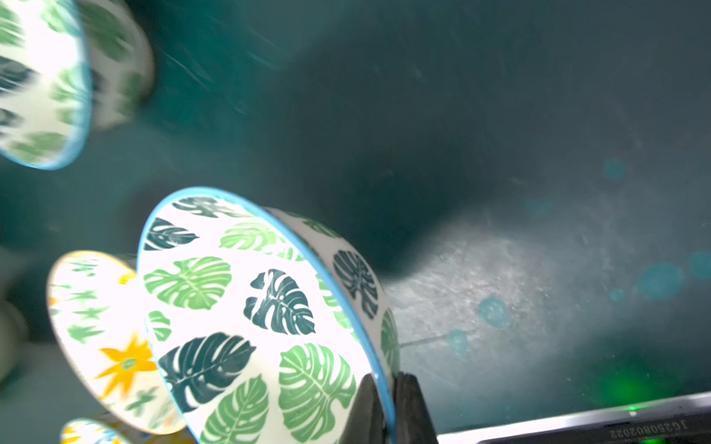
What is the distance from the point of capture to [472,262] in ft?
0.520

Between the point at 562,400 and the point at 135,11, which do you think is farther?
the point at 135,11

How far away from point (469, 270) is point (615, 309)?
7.1 centimetres

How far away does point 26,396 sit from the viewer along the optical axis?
401mm

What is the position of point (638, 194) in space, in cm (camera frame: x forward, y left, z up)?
(12.5, -12.7, 1.1)

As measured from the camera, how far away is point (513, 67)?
0.431 feet

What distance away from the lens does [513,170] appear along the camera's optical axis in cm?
14.1

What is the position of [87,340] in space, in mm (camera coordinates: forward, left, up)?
(224, 189, -79)

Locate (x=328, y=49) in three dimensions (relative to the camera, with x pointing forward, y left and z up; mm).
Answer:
(160, 13, 85)

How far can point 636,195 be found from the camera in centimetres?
12.5

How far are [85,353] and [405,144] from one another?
258 mm

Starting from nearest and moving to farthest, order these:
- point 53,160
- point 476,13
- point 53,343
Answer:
point 476,13
point 53,160
point 53,343

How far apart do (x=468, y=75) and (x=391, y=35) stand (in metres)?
0.042

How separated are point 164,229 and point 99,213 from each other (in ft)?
0.610

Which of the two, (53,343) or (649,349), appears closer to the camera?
(649,349)

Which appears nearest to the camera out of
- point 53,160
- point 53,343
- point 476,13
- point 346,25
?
point 476,13

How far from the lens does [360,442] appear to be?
70mm

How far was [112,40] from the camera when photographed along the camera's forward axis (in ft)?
0.545

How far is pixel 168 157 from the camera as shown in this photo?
0.219 m

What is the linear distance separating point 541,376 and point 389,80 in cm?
17.2

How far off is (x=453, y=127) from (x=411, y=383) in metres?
0.112

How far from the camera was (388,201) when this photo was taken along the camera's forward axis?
16.8 centimetres

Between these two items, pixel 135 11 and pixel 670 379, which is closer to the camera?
pixel 670 379
